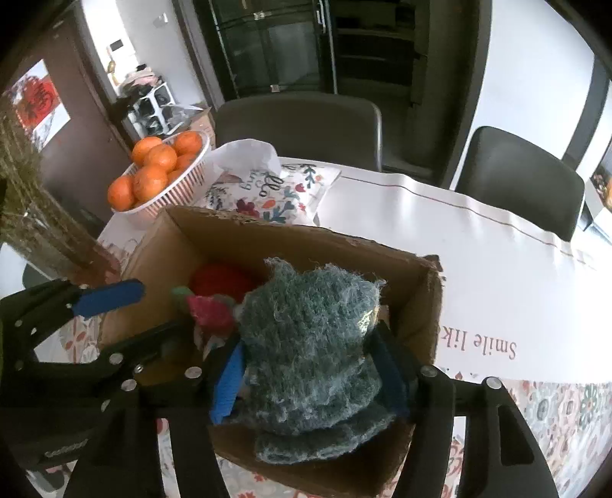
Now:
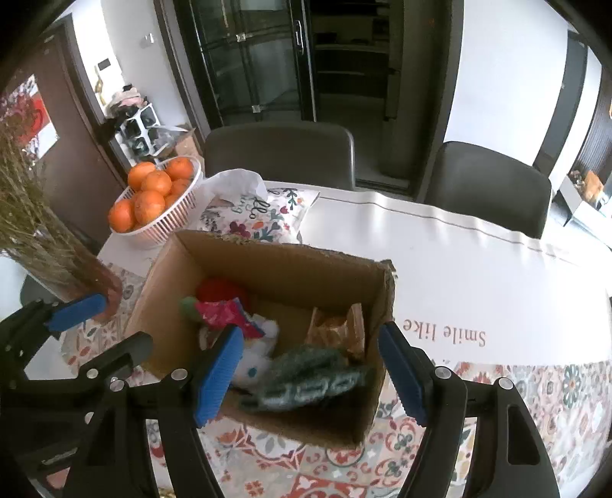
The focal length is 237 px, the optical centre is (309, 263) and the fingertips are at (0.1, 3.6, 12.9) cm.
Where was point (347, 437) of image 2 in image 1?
[363, 486]
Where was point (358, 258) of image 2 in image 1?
[395, 250]
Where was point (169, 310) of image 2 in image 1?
[157, 300]
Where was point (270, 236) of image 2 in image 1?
[283, 217]
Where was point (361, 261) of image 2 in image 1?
[399, 255]
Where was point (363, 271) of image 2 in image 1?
[401, 267]
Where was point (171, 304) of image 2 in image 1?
[159, 294]
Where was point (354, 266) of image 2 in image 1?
[389, 259]
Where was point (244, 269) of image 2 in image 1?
[248, 256]
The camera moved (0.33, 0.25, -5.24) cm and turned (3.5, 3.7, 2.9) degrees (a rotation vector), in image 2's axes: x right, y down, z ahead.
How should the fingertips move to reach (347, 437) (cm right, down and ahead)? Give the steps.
Match in image 1: (363, 486)
Lens distortion: too large to triangulate
Estimated depth: about 13.2 cm
Right of the camera: about 2.7 cm
Down from the camera: about 12.2 cm
From the fingertips = (right, down, depth) - fingertips = (2.7, 12.2, 13.2) - (0.1, 3.6, 12.9) = (2.6, 8.6, 0.3) cm
If I closed now, would that point be between the fingertips? no
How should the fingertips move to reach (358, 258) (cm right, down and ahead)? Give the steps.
Match in image 1: (395, 250)
Lens distortion: too large to triangulate
Estimated depth: about 19.3 cm
Right of the camera = (x - centre x) * depth / focal length = (358 - 309) * 19.3 / 237 = 4.0 cm
Down from the camera = (y - centre y) * depth / focal length = (258 - 263) * 19.3 / 237 = -0.4 cm
From the fingertips = (right, down, depth) - fingertips = (4.0, -0.4, 19.3) - (0.1, 3.6, 12.9) = (3.9, -4.0, 6.4) cm
If I closed now, would that point be between the fingertips? no
